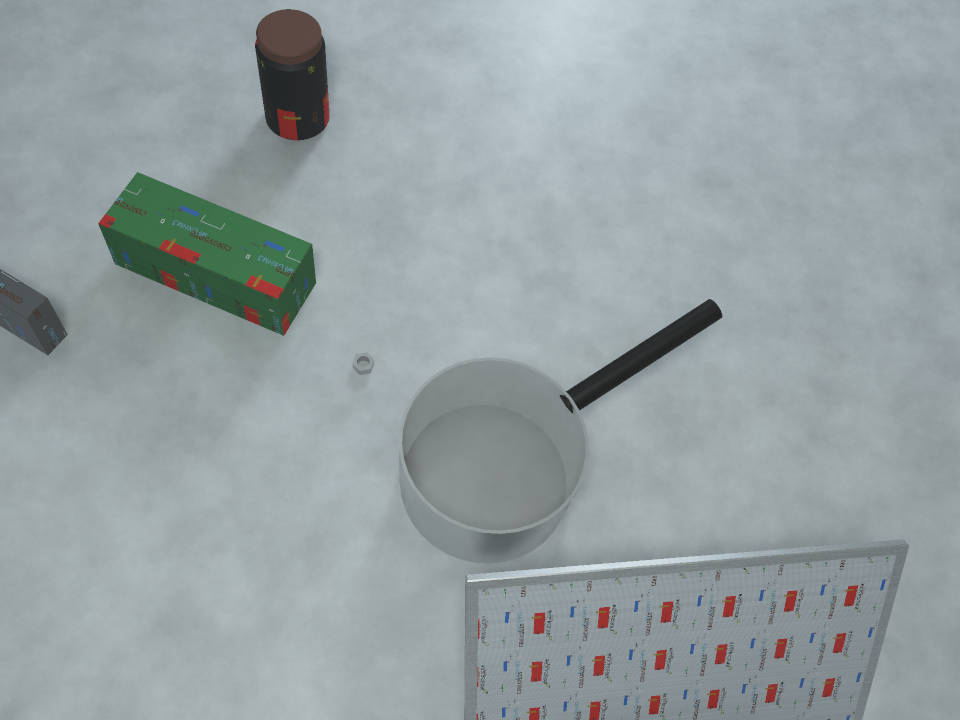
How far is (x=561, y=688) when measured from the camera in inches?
32.28

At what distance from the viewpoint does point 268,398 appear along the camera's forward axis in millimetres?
1016

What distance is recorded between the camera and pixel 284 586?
930 mm

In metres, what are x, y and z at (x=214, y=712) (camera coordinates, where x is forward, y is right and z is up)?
(0.874, -0.227, -0.301)

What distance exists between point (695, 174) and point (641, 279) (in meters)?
0.17

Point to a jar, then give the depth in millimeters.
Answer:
[293, 74], 1070 millimeters

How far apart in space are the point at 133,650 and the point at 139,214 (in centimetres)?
41.7

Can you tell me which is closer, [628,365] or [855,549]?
[855,549]

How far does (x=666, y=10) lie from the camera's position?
1320 millimetres

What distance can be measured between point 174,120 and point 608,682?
778 millimetres

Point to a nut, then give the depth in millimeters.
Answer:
(363, 358), 1040 millimeters

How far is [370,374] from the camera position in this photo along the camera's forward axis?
1.04m

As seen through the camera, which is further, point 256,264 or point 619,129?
point 619,129

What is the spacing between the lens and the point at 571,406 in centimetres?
93.8

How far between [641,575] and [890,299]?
0.54 meters

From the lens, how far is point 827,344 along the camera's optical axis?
3.617 feet

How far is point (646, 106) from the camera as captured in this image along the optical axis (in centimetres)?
124.0

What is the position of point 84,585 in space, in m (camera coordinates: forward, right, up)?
(0.915, -0.353, -0.201)

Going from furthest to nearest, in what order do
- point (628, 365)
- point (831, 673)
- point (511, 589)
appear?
point (628, 365) > point (831, 673) > point (511, 589)
